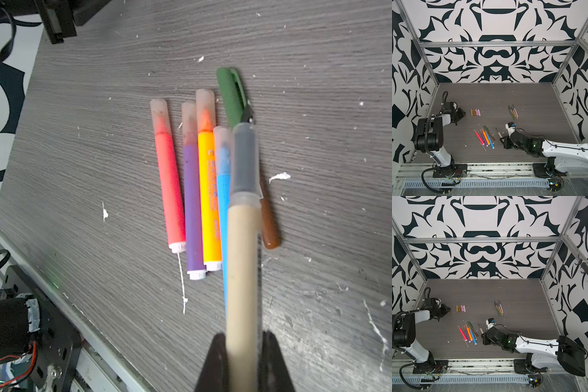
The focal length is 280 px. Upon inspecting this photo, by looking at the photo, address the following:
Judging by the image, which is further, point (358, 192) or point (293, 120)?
point (293, 120)

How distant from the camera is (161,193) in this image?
0.863 feet

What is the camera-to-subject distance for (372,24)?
0.153 metres

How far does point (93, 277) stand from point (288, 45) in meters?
0.277

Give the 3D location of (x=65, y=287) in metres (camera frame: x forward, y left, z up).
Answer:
(0.353, 0.143, -0.096)

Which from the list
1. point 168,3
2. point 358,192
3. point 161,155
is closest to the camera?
point 358,192

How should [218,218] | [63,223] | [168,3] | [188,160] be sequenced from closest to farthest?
[218,218] < [188,160] < [168,3] < [63,223]

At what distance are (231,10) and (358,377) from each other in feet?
0.864

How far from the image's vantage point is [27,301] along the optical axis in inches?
14.29

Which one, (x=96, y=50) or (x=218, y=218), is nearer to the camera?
(x=218, y=218)

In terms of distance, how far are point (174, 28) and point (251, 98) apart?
0.133 meters

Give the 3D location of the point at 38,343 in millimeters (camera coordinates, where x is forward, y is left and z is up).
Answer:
(347, 167, -149)

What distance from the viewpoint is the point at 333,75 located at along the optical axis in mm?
166

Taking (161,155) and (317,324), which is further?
(161,155)

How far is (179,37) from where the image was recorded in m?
0.277

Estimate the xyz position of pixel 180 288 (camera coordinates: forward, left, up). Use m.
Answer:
(0.233, 0.011, -0.068)

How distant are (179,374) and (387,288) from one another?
0.163 meters

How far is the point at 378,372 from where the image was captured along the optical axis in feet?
0.433

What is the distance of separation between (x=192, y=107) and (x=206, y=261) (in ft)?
0.385

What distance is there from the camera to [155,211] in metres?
0.267

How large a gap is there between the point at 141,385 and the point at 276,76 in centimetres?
25.3

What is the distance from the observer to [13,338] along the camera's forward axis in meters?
0.336

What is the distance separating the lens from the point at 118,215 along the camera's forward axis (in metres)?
0.303
